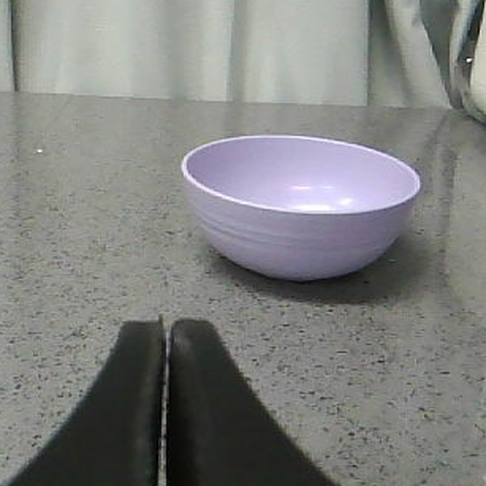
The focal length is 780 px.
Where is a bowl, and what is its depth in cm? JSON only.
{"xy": [309, 187], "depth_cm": 50.7}
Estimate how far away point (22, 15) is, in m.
0.842
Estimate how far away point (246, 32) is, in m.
0.845
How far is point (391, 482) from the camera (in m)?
0.295
